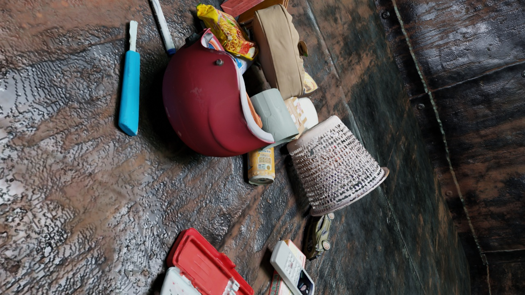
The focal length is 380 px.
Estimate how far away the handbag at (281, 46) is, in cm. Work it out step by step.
Edges: (270, 6), (289, 97)
True span parallel to the image plane ≈ 20.8 cm
Span in pixels = sqrt((289 - 270)^2 + (97 - 6)^2) = 93 px
Depth = focal length * true span / span in pixels = 380 * 20.8 / 93 = 85.0 cm
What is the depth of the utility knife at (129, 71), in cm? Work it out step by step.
Edges: (132, 20), (127, 134)
True span parallel to the image plane ≈ 18.3 cm
Span in pixels = sqrt((132 - 127)^2 + (134 - 20)^2) = 114 px
Depth = focal length * true span / span in pixels = 380 * 18.3 / 114 = 61.0 cm
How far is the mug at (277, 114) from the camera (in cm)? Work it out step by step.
Edges: (266, 89), (283, 143)
True span parallel to the image plane ≈ 11.7 cm
Span in pixels = sqrt((283 - 266)^2 + (143 - 89)^2) = 57 px
Depth = focal length * true span / span in pixels = 380 * 11.7 / 57 = 78.0 cm
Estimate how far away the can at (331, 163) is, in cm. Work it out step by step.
Edges: (331, 143), (331, 182)
True span parallel to the image plane ≈ 11.6 cm
Span in pixels = 182 - 143 = 39 px
Depth = focal length * true span / span in pixels = 380 * 11.6 / 39 = 113.0 cm
